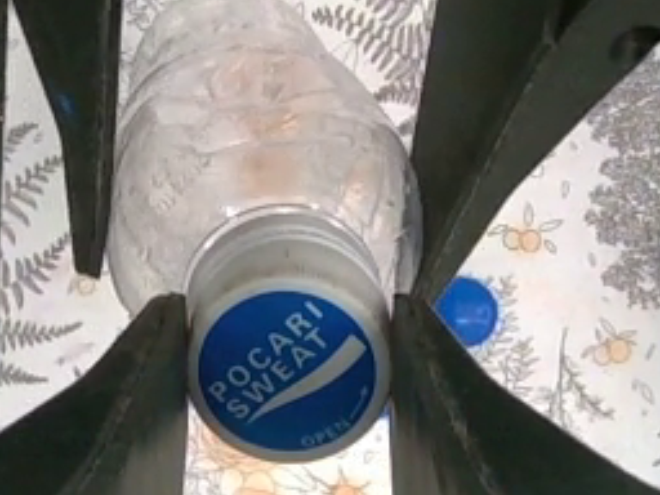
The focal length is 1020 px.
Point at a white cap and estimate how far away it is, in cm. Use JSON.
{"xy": [287, 305], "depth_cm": 13.7}
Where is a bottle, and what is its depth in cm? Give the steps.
Location: (264, 189)
Opposite edges: (111, 214), (417, 237)
Apparent span = √((417 − 111)² + (237 − 214)²) = 307 px
Physical span ≈ 5.6 cm
Depth = focal length × physical span / apparent span = 1020 × 5.6 / 307 = 18.6 cm
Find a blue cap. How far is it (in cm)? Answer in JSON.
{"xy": [470, 310], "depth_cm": 42.9}
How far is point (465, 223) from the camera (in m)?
0.19
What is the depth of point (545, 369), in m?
0.44
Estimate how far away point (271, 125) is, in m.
0.18
